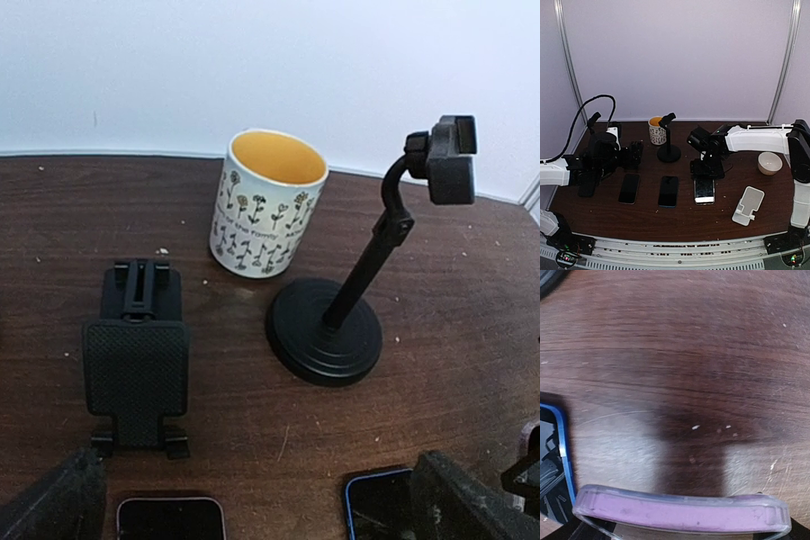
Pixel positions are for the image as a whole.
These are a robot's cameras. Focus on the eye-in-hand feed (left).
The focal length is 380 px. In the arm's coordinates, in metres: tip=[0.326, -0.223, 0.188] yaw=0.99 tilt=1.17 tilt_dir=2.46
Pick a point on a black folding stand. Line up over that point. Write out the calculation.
Black folding stand: at (135, 366)
Spot straight below the gripper: (198, 525)
Offset right in the image ≈ -0.052 m
Offset up in the image ≈ 0.090 m
Image right, in the arm's axes = (cos(yaw), sin(yaw)) = (cos(0.99), sin(0.99)) = (0.549, 0.836)
Image up, in the arm's axes = (-sin(yaw), cos(yaw)) = (-0.836, 0.549)
Move = offset right · image right + offset up · image up = -0.052 · (0.549, 0.836) + 0.090 · (-0.836, 0.549) = (-0.104, 0.006) m
New position = tip + move = (0.326, -0.223) + (-0.104, 0.006) = (0.222, -0.217) m
Distance to move = √((-0.104)² + 0.006²) = 0.104 m
Lined up before the move (within 0.02 m)? 0.104 ≥ 0.02, so no
